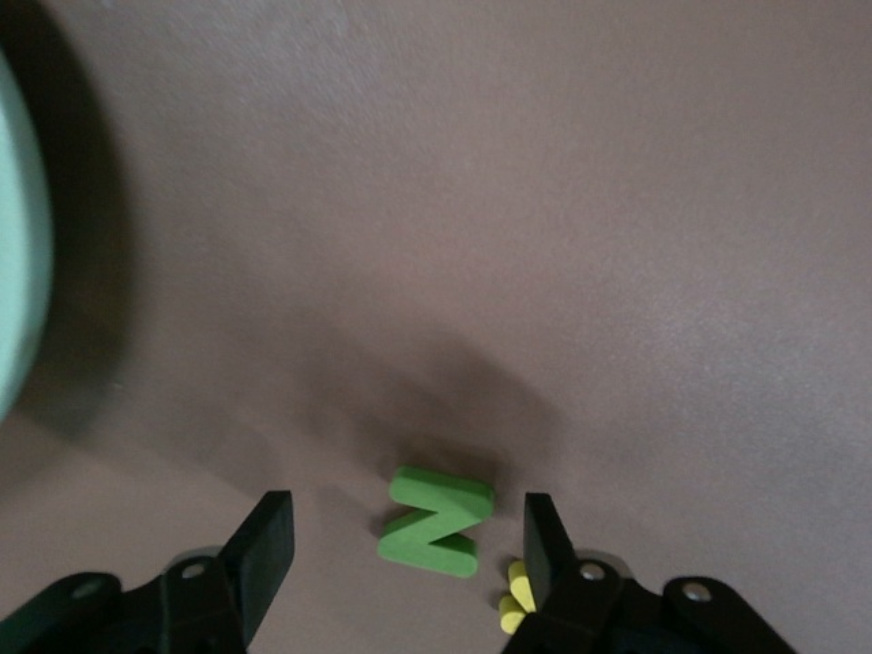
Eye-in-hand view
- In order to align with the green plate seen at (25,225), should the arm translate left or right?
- My answer: left.
